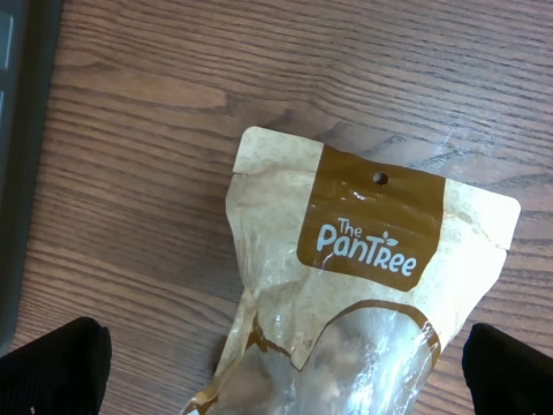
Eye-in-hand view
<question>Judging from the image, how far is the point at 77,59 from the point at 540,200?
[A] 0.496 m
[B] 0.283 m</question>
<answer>[B] 0.283 m</answer>
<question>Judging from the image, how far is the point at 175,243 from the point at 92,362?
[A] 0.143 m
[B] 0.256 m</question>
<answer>[A] 0.143 m</answer>
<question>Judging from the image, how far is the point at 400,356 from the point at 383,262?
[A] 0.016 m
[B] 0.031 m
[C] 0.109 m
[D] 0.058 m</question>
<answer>[D] 0.058 m</answer>
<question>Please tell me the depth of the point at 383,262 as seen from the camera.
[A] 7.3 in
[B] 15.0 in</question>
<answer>[A] 7.3 in</answer>
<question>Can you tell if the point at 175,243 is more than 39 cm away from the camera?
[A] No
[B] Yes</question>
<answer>[A] No</answer>
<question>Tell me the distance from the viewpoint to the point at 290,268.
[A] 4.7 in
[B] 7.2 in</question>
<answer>[B] 7.2 in</answer>
